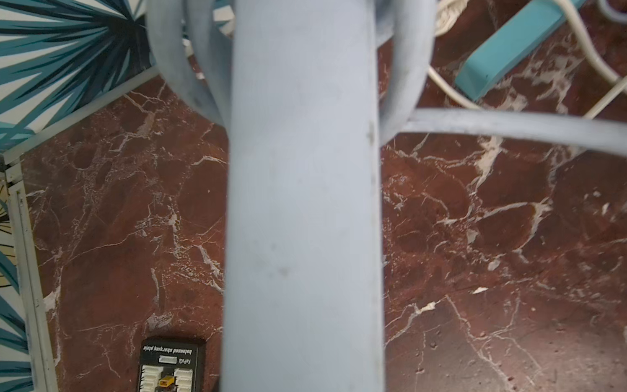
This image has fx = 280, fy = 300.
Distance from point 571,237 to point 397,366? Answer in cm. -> 20.8 cm
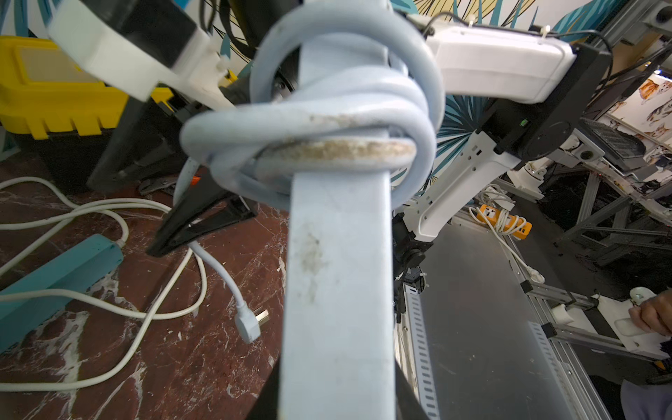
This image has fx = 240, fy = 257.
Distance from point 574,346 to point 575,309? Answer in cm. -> 14.8 cm
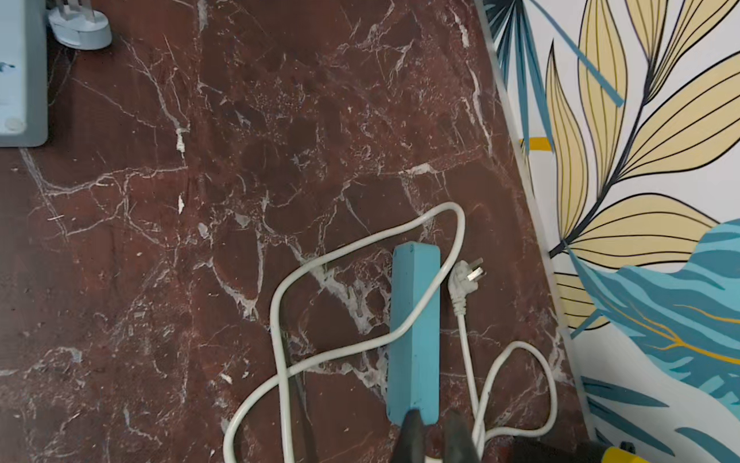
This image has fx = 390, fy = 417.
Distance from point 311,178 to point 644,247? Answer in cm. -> 38.9 cm
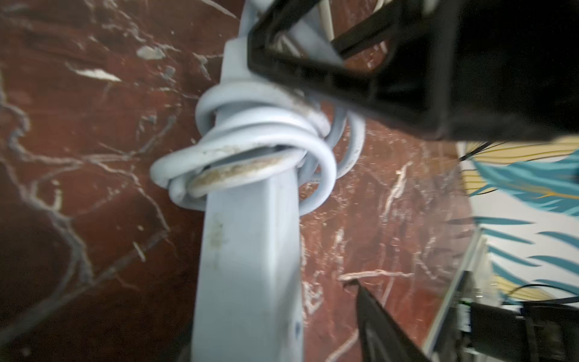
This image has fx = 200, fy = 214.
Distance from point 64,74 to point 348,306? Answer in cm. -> 22.7 cm
